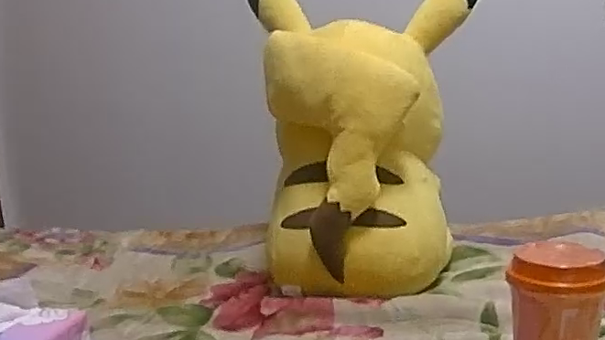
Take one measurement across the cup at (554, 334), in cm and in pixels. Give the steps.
Real size ≈ 6.5 cm
Edges: (513, 334), (599, 334)
Size in pixels = 599 − 513 = 86 px
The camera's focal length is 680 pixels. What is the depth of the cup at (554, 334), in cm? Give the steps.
Distance from the camera = focal length × real size ÷ size in pixels = 680 × 6.5 ÷ 86 = 51.4 cm
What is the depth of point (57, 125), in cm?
191.0
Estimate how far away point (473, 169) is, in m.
1.817
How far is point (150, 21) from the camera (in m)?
1.792
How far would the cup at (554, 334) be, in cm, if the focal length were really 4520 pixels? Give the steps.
Distance from the camera = focal length × real size ÷ size in pixels = 4520 × 6.5 ÷ 86 = 341.6 cm
